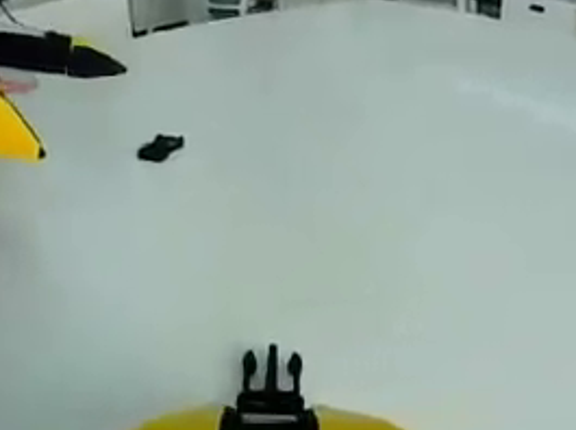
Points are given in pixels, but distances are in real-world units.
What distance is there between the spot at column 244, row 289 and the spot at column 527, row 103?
34.4 cm.
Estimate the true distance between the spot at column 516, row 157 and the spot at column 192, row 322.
23.8 cm.
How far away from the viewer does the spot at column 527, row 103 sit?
38.4 cm.
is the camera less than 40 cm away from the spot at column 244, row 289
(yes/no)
Yes.
